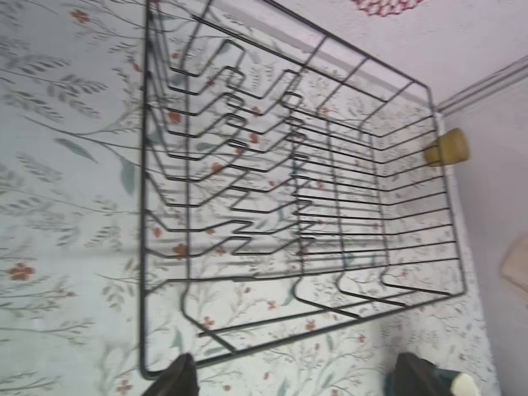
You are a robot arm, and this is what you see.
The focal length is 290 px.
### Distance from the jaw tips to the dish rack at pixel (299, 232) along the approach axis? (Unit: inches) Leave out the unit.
11.6

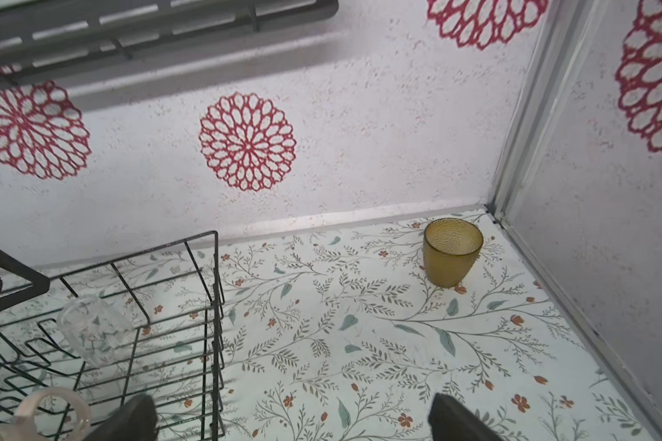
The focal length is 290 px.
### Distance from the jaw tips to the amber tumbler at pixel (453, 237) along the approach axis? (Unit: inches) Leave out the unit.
12.7

